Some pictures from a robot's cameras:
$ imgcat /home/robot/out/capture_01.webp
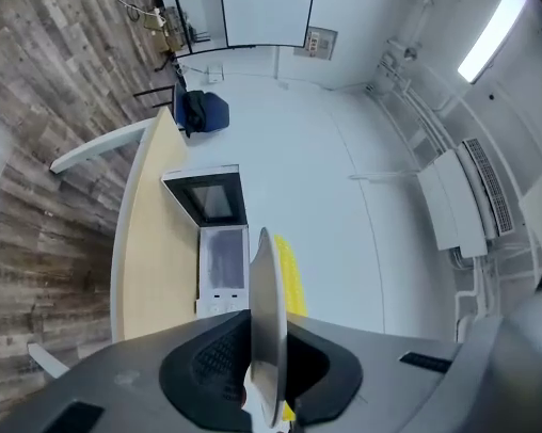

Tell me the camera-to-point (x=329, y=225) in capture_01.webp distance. 4.4 feet
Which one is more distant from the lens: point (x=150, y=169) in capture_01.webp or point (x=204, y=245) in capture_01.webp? Point (x=204, y=245) in capture_01.webp
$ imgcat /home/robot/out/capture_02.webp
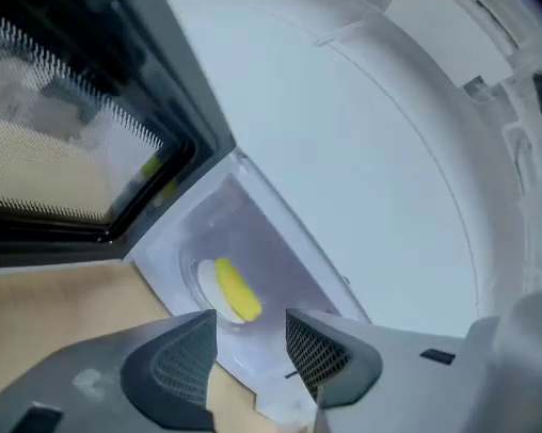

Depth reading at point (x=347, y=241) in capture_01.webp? 4.3 feet
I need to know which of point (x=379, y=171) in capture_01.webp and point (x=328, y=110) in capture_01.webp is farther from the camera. Point (x=328, y=110) in capture_01.webp
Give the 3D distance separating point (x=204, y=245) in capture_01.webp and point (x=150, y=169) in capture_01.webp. 1.3 feet
